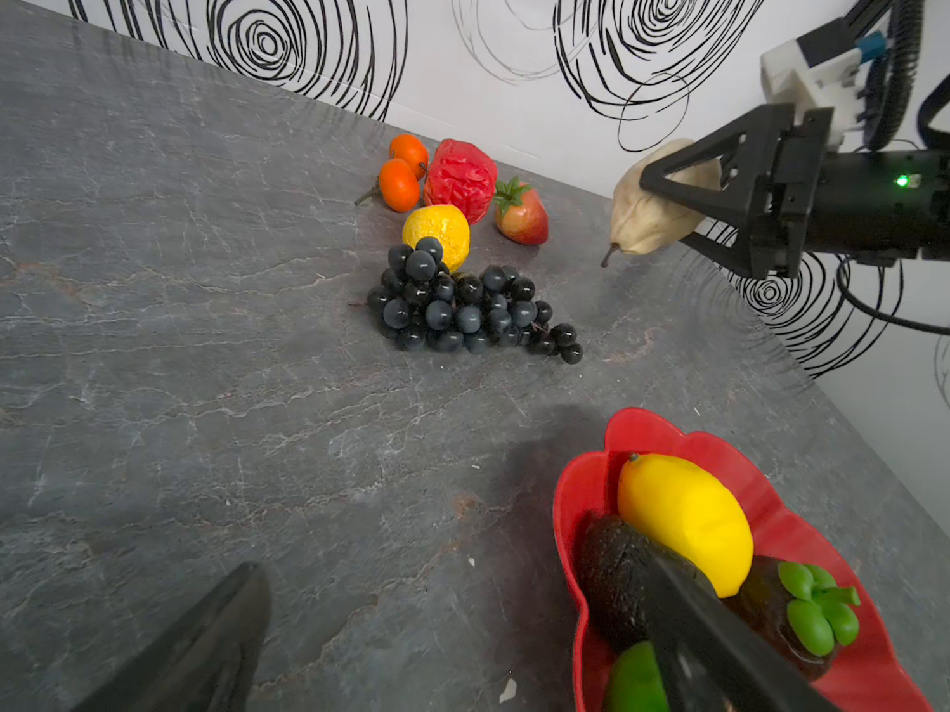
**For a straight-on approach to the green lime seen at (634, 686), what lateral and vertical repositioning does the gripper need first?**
3 in to the right, 4 in down.

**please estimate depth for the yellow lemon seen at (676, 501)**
Approximately 9 in.

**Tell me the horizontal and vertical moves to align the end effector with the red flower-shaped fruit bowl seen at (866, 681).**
9 in to the right, 8 in down.

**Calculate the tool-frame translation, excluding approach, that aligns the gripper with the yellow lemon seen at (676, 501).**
5 in to the right, 4 in down.

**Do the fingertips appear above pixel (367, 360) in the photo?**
No.

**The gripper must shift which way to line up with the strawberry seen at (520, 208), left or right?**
Right.

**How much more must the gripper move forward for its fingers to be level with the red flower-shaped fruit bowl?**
Approximately 3 in.

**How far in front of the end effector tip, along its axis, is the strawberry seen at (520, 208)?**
Approximately 15 in.

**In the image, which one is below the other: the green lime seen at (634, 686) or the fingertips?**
The green lime seen at (634, 686).

